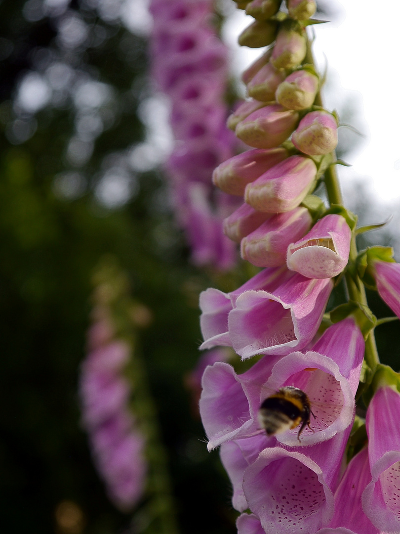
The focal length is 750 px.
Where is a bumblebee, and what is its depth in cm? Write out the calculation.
Location: (285, 411)
Opposite edges: (259, 422), (308, 400)
Span in the image = √((308 − 259)² + (422 − 400)²) = 54 px
Real span ≈ 1.6 cm
Depth = focal length × real span ÷ span in the image = 750 × 1.6 ÷ 54 = 22.2 cm
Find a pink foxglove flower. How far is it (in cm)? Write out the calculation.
Location: (111, 417)
Opposite edges: (97, 321), (127, 510)
Span in the image = √((127 − 97)² + (510 − 321)²) = 191 px
Real span ≈ 16.5 cm
Depth = focal length × real span ÷ span in the image = 750 × 16.5 ÷ 191 = 64.8 cm
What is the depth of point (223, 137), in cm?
47.6
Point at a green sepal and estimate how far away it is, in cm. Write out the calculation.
Location: (357, 314)
Opposite edges: (334, 308), (376, 324)
Span in the image = √((376 − 334)² + (324 − 308)²) = 45 px
Real span ≈ 1.4 cm
Depth = focal length × real span ÷ span in the image = 750 × 1.4 ÷ 45 = 23.3 cm
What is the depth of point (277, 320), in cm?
24.1
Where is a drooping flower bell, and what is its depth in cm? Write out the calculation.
Location: (282, 185)
Opposite edges: (250, 205), (315, 165)
Span in the image = √((315 − 250)² + (205 − 165)²) = 76 px
Real span ≈ 2.5 cm
Depth = focal length × real span ÷ span in the image = 750 × 2.5 ÷ 76 = 24.7 cm
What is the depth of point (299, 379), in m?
0.239
